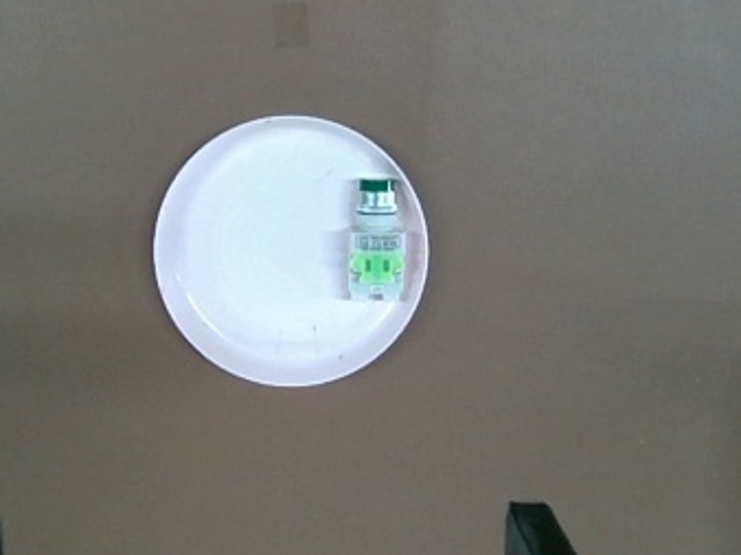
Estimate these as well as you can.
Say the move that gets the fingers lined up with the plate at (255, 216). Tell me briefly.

30 millimeters left and 16 millimeters up, then it's aligned.

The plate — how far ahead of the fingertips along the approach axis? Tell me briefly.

422 millimeters along the approach axis.

